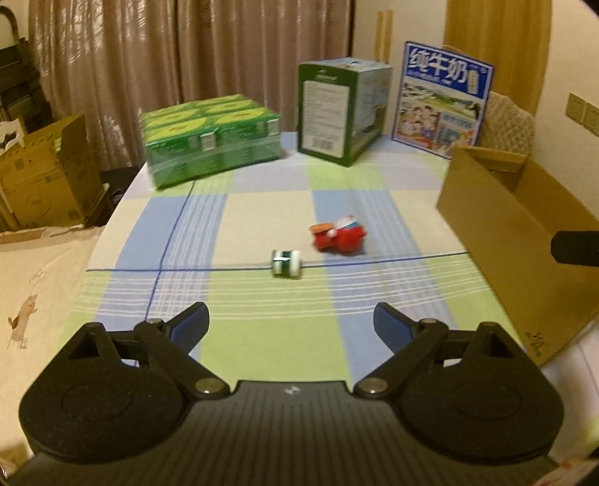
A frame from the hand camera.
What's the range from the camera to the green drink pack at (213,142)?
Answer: 0.471 m from the camera.
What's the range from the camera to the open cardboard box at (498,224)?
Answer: 0.300 m from the camera.
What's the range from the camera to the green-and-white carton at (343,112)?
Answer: 0.485 m from the camera.
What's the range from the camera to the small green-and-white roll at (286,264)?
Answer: 0.328 m from the camera.
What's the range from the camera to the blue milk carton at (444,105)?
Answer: 0.551 m from the camera.
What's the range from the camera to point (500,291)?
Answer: 0.300 m from the camera.
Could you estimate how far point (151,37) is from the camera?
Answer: Somewhere near 1.012 m.
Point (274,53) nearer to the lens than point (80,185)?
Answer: no
